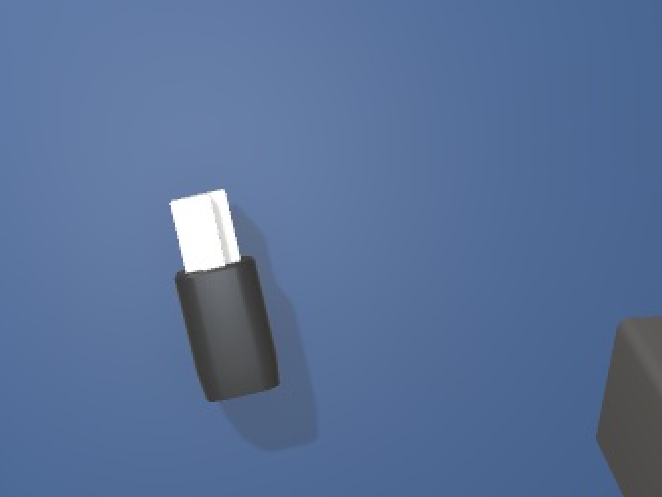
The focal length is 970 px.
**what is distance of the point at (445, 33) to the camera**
8.3 inches

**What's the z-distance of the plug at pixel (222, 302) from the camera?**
7.8 inches

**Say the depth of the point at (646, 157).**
8.6 inches

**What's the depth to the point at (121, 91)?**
8.0 inches

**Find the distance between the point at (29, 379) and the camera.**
8.1 inches

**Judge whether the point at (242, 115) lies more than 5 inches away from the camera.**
yes

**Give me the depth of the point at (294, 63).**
8.1 inches

